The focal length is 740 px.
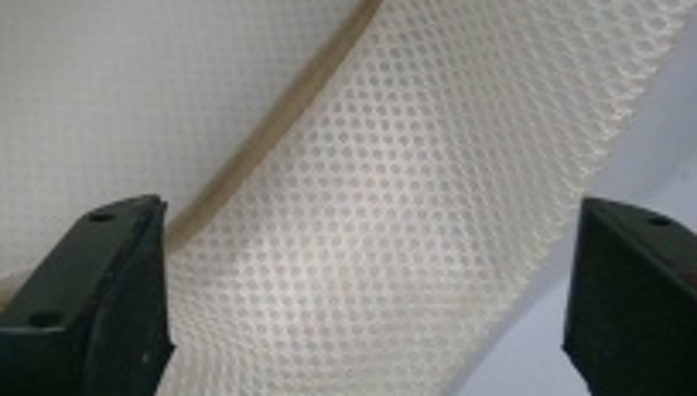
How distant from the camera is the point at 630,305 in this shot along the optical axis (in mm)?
82

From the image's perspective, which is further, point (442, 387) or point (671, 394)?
point (442, 387)

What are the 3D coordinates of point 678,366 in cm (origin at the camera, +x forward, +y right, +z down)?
(7.5, 3.2, 1.7)

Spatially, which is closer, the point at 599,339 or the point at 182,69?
the point at 599,339

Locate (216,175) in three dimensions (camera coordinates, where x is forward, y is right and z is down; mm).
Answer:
(199, -36, -6)

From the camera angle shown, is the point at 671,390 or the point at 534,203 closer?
the point at 671,390

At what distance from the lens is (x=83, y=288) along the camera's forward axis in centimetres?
6.6

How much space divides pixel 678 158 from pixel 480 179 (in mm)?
68

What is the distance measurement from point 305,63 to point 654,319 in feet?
0.496

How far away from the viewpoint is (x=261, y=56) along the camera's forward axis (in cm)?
21.4

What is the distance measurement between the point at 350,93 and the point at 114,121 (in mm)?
65

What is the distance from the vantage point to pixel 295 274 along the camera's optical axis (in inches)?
7.40

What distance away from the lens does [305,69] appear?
21.1 cm

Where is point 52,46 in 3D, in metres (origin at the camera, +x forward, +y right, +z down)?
(0.208, -0.085, -0.044)

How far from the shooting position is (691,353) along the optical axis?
0.237 feet

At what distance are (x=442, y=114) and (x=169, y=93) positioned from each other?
0.248 feet

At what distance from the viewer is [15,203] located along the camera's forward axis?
188 mm

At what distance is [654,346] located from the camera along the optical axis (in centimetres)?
7.8

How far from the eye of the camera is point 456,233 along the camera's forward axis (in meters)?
0.192

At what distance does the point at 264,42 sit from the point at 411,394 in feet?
0.351

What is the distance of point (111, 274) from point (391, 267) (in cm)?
12.6
